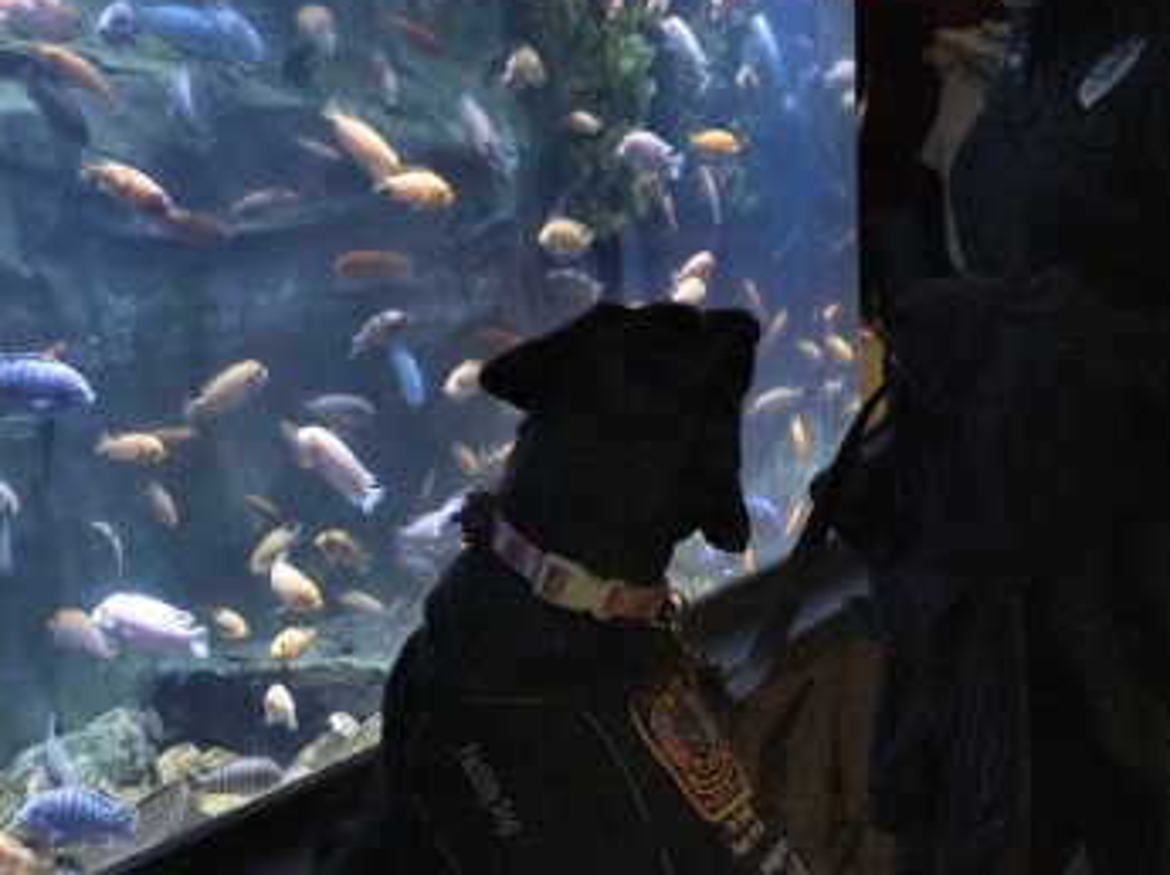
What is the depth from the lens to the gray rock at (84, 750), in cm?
491.8
